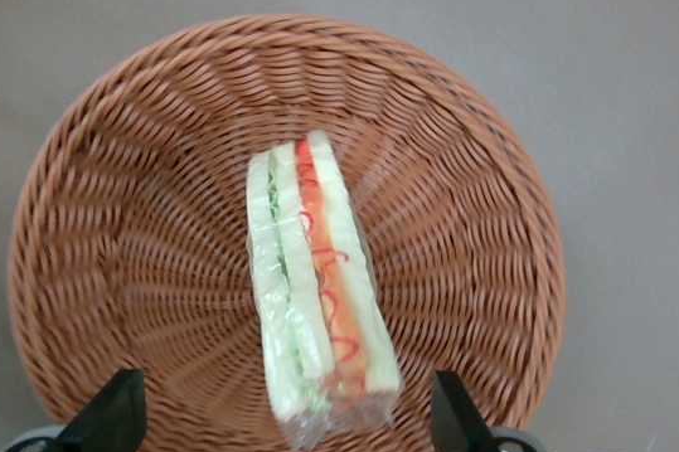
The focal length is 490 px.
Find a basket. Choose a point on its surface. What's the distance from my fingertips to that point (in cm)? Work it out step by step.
Where the fingertips would meet: pixel (292, 378), depth ≈ 16.3 cm
Basket: pixel (130, 262), depth ≈ 29.7 cm
Ahead = object depth - fingertip depth = 29.7 - 16.3 = 13.4 cm
Right of the fingertips ≈ -10.9 cm
Down from the fingertips ≈ -2.8 cm
Straight-line distance = √(ahead² + right² + down²) = √(13.4² + (-10.9)² + (-2.8)²) = 17.5 cm
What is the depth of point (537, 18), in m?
0.27
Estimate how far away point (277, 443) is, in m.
0.31
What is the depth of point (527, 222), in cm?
24.3
